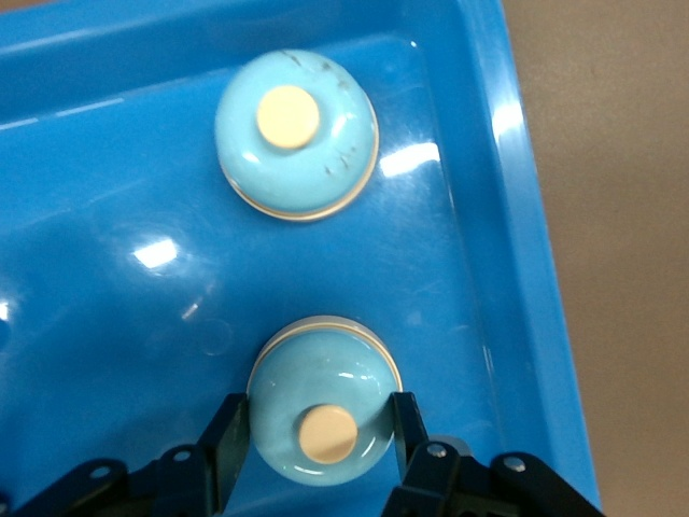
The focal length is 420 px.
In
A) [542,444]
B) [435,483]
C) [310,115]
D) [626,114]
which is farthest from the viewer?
[626,114]

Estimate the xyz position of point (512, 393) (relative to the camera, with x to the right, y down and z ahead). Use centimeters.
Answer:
(6.8, 5.4, 16.9)

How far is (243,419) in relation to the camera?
0.149m

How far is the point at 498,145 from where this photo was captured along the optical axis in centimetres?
14.7

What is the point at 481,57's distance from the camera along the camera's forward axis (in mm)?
144

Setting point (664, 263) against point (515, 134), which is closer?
point (515, 134)

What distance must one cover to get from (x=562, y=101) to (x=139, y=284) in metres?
0.199

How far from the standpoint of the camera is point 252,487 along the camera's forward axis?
18.7cm

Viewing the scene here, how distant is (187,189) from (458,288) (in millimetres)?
124

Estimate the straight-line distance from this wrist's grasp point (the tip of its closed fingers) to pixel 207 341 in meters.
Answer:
0.059

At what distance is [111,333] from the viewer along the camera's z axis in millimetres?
182

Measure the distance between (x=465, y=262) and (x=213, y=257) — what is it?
0.109 m

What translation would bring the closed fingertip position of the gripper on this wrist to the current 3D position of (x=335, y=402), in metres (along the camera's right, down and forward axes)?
(0.007, -0.012, -0.023)

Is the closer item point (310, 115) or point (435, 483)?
point (435, 483)

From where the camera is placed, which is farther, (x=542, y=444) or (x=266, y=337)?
(x=266, y=337)

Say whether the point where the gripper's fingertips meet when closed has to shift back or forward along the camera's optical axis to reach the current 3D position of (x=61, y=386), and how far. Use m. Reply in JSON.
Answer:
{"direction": "forward", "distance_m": 0.019}

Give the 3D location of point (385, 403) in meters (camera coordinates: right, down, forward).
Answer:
(0.014, 0.051, 0.147)

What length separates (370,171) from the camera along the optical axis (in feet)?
0.540

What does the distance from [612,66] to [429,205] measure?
0.099m

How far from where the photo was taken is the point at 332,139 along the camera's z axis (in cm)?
14.1

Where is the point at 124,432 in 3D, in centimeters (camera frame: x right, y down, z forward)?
(-10.0, 7.7, 18.5)

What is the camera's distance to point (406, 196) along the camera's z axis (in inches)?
7.00

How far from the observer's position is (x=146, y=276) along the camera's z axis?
0.180 m

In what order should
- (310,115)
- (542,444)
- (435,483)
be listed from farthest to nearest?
(542,444) > (310,115) > (435,483)

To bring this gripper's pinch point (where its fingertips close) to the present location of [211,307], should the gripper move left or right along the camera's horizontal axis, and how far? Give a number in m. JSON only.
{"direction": "left", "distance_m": 0.048}

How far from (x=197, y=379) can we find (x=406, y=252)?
0.107 meters

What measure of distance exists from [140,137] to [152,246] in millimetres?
47
